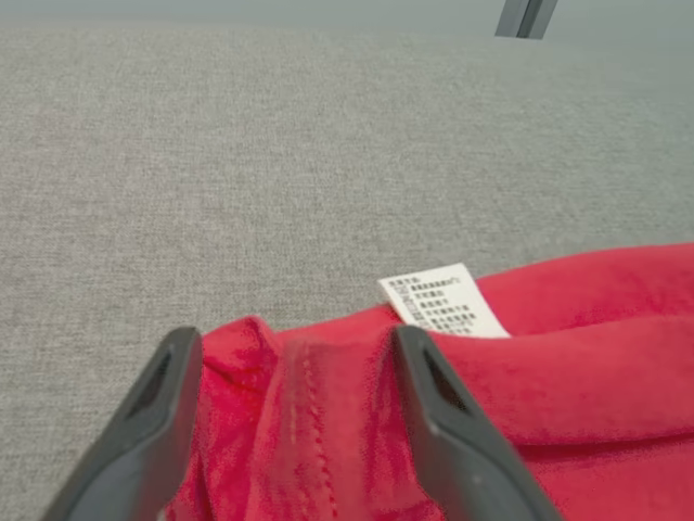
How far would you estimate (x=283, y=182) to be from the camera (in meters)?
0.204

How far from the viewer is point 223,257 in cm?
17.2

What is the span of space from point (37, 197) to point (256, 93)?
11.2cm

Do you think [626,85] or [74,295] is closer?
[74,295]

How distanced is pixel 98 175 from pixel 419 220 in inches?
4.73

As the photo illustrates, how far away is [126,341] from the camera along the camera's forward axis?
14.5cm

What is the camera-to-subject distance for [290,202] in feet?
0.640

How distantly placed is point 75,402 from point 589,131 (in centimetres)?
24.4

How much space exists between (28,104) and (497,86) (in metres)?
0.228

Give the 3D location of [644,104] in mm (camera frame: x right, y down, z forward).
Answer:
(156, -82, 294)

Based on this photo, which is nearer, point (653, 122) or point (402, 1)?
point (653, 122)

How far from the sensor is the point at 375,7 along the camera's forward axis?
24.21 inches

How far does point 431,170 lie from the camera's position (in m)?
0.220

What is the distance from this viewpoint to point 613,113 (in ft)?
0.920

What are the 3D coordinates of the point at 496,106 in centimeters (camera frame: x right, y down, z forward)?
(7.2, -7.4, 27.0)

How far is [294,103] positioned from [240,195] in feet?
0.246

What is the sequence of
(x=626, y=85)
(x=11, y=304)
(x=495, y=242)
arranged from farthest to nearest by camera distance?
(x=626, y=85) > (x=495, y=242) > (x=11, y=304)

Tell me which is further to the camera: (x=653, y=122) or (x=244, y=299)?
(x=653, y=122)

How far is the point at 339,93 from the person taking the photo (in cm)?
26.2

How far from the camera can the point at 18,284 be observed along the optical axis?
6.08 inches

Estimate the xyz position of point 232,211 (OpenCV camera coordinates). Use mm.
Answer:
(-40, -17, 188)

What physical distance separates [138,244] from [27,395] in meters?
0.060

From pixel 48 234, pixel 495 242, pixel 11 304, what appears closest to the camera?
pixel 11 304
